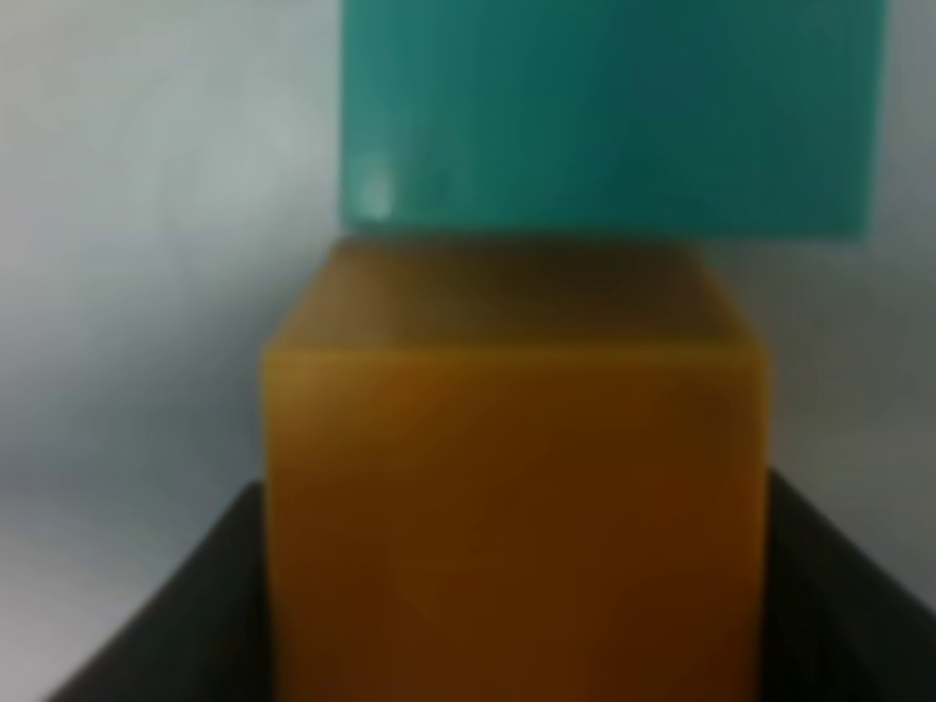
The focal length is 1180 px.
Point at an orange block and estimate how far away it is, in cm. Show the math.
Location: (516, 430)
Opposite edges: (269, 471), (765, 471)
Size in the image = 765 - 269 = 496 px
True size ≈ 4.2 cm
Distance from the camera = focal length * true size / size in the image = 1180 * 4.2 / 496 = 10.0 cm
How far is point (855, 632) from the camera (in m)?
0.096
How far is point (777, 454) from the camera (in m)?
0.131
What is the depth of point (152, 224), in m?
0.132
